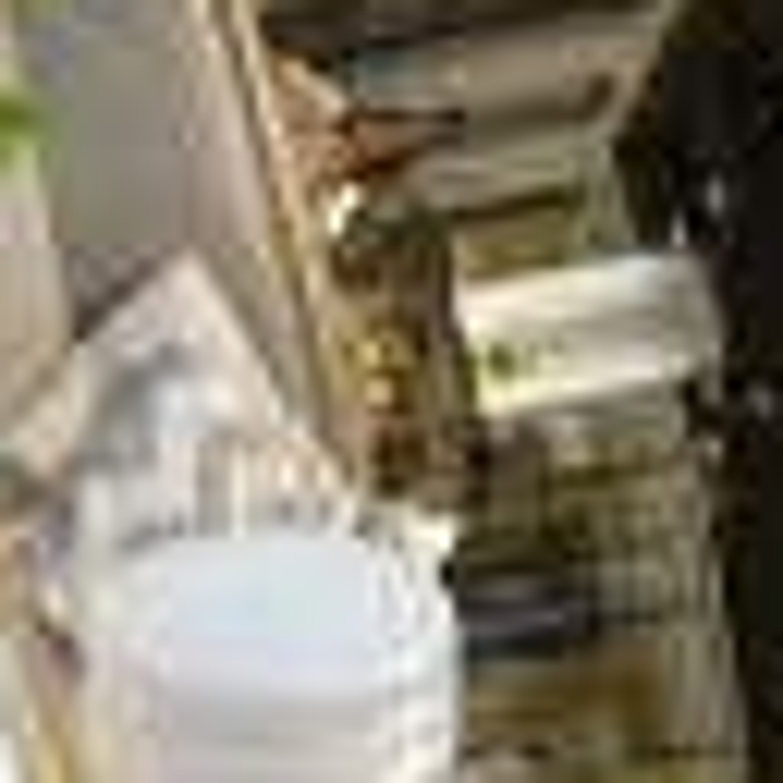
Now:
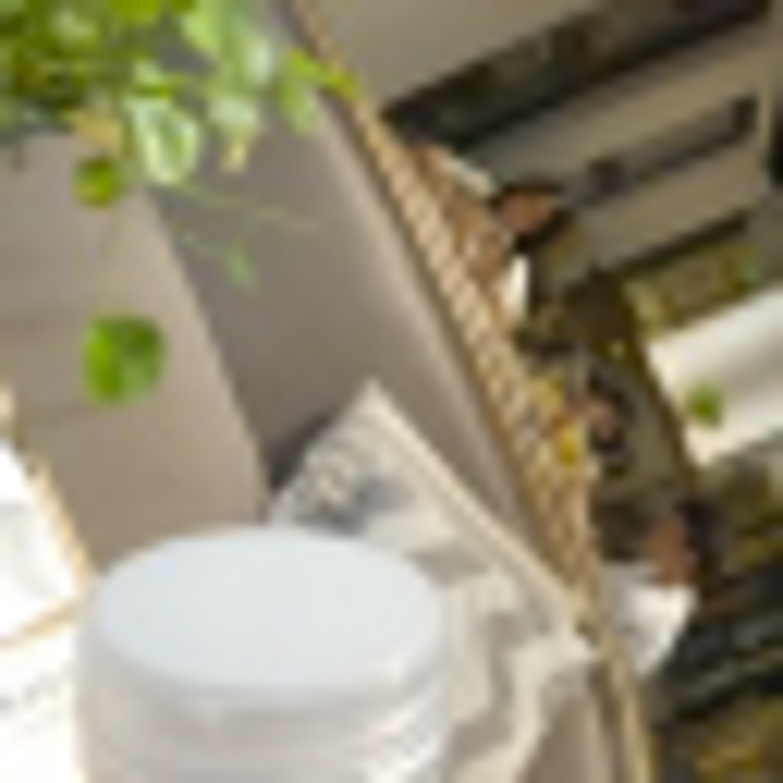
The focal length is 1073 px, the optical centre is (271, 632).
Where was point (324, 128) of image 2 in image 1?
[197, 4]
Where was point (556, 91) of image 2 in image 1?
[420, 32]
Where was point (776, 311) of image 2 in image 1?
[591, 284]
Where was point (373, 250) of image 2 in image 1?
[218, 132]
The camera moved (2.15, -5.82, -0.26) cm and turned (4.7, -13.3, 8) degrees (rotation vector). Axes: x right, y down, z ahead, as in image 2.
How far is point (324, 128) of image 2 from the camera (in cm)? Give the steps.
In image 1: (197, 4)
Lens distortion: too large to triangulate
Depth ≈ 137.6 cm
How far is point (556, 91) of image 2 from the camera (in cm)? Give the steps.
In image 1: (420, 32)
Lens distortion: too large to triangulate
Depth ≈ 410.7 cm
